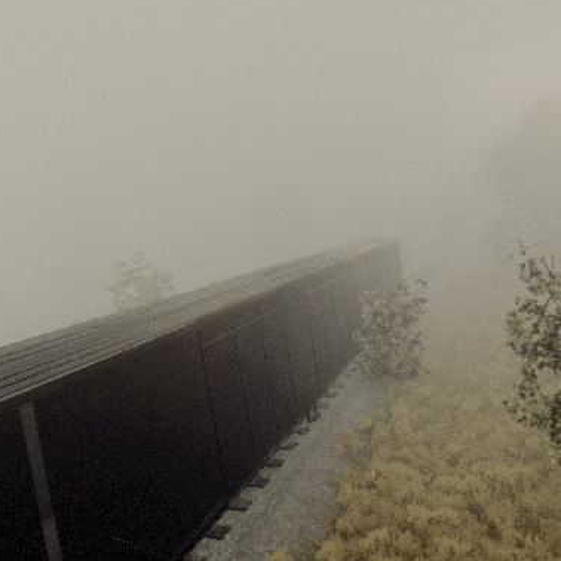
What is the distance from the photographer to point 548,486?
1075 centimetres

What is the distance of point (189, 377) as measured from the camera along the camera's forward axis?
8.73m

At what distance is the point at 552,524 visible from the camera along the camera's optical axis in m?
10.1

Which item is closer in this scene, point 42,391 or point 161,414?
point 42,391

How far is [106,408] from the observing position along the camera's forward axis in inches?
265

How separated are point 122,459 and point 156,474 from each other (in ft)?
2.89

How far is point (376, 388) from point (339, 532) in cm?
895

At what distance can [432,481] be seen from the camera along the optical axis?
12.7 metres

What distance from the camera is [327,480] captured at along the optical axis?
12395 mm

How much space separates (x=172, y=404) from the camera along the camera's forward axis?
26.9ft

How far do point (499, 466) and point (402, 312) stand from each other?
764 centimetres

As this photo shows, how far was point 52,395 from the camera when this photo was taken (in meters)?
5.91

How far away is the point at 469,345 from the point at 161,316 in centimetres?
1762

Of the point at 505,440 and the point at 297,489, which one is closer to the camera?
the point at 297,489

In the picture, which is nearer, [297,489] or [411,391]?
[297,489]

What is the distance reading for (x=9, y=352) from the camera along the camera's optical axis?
690 centimetres

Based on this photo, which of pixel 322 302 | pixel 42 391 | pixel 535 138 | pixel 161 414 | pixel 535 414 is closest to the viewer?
pixel 42 391

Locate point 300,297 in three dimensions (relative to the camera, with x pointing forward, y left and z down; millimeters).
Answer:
(14304, -536, 515)

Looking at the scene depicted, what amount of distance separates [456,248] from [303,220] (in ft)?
77.2

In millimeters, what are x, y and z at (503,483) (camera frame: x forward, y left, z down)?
(11697, -5054, 4656)

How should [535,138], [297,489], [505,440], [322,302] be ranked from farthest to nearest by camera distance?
[535,138] → [322,302] → [505,440] → [297,489]

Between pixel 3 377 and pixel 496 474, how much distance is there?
10954 mm

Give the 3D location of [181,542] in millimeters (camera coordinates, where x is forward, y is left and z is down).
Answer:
(7992, 1692, 4423)
